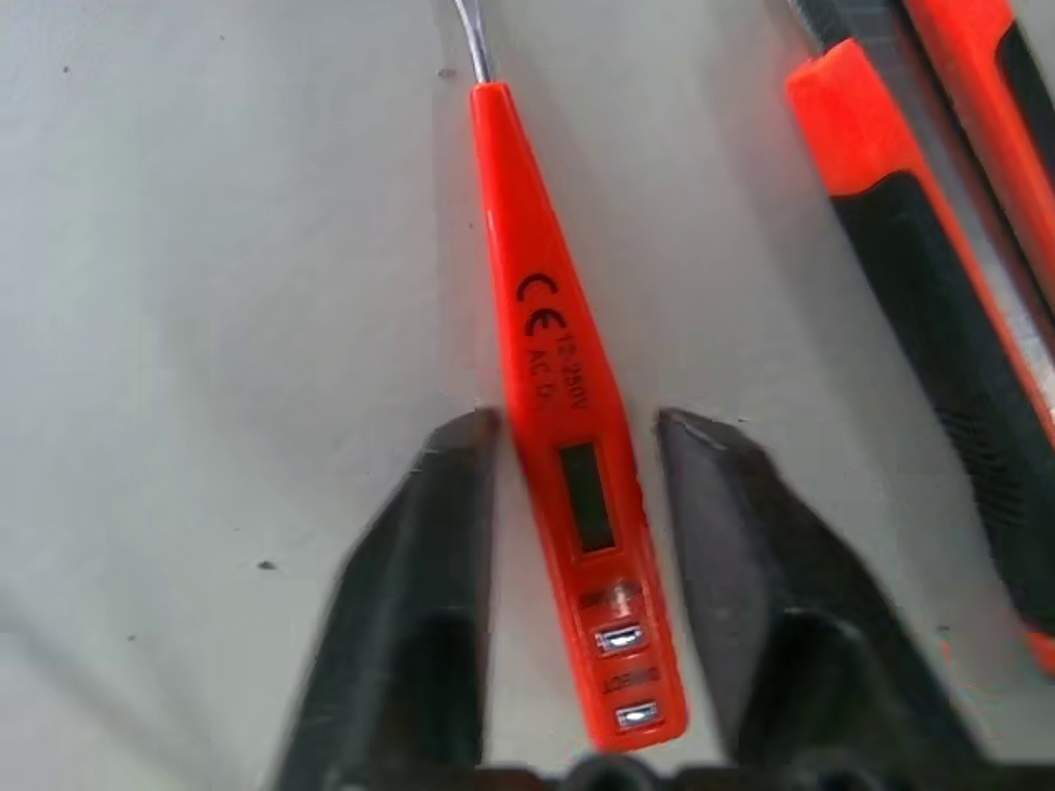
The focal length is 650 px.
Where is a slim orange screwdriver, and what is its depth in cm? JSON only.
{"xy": [561, 412], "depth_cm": 9.9}
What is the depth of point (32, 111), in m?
0.09
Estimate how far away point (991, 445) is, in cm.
9.3
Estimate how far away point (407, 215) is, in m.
0.10
